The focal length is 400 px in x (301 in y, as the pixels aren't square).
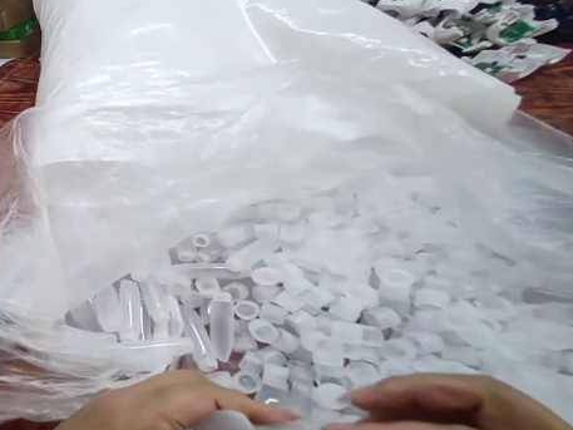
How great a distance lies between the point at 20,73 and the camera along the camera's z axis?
62.9cm

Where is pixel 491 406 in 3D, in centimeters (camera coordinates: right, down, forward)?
(7.1, 10.0, 21.7)

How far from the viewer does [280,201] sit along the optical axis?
399 millimetres

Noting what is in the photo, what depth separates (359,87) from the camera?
1.177 feet

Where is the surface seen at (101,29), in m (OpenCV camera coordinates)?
(-0.181, -0.270, 0.392)

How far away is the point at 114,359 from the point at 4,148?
0.812 feet

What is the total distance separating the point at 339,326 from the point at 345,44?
32.6 centimetres

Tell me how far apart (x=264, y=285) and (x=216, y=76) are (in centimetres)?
25.7

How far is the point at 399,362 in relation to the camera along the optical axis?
34.3 cm

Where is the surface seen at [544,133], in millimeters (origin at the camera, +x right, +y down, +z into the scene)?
(196, -93, 481)

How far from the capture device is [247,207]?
0.400 metres

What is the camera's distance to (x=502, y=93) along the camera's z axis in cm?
44.0

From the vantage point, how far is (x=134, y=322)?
0.297 m

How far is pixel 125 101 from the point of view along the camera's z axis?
0.331m

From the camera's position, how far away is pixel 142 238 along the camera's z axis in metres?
0.280
